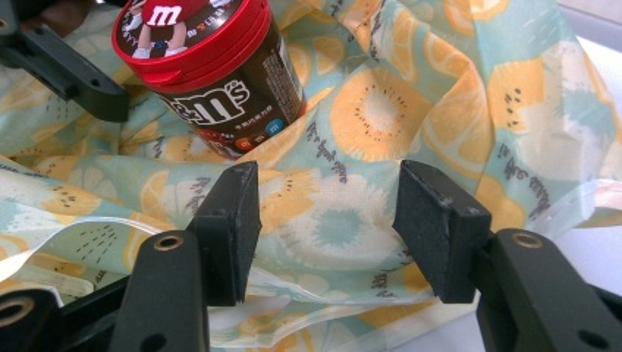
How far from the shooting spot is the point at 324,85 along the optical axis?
18.4cm

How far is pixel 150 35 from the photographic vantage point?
0.118m

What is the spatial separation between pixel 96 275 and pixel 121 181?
0.147ft

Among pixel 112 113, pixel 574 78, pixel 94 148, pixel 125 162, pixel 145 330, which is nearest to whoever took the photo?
pixel 145 330

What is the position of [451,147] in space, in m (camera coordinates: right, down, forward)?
(0.039, -0.008, 0.088)

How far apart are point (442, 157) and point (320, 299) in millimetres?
61

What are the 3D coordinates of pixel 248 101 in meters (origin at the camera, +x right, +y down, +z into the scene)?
(-0.027, -0.033, 0.139)

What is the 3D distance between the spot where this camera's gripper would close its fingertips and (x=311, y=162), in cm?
4.5

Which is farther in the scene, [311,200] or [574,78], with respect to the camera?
[311,200]

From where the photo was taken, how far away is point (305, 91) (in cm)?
18.9

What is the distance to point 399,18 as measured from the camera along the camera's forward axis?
119 mm

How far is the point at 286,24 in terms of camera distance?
0.654 feet

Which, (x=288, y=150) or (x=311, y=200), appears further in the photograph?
(x=288, y=150)

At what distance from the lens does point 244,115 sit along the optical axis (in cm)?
14.3

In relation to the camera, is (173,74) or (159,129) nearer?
(173,74)

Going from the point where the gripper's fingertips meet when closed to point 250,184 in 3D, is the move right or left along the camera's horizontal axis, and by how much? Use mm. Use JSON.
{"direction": "left", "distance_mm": 27}

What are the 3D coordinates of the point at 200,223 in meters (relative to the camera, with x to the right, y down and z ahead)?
(-0.025, 0.011, 0.073)

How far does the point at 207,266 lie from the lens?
74 mm

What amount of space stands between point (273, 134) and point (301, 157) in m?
0.020

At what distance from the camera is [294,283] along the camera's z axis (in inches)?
4.22

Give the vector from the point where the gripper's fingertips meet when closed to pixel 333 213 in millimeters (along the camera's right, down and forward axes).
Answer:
(0, 6, 12)

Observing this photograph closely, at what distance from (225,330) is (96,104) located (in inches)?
4.32

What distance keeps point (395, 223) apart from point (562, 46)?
0.073m

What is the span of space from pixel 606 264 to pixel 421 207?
3.32 inches

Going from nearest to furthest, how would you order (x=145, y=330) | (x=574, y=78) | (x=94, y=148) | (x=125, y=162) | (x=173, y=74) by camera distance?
(x=145, y=330)
(x=574, y=78)
(x=173, y=74)
(x=125, y=162)
(x=94, y=148)

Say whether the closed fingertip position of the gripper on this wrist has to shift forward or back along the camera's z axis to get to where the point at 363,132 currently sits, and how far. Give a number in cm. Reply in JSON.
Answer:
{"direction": "forward", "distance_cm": 4.0}

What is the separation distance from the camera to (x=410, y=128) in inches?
5.78
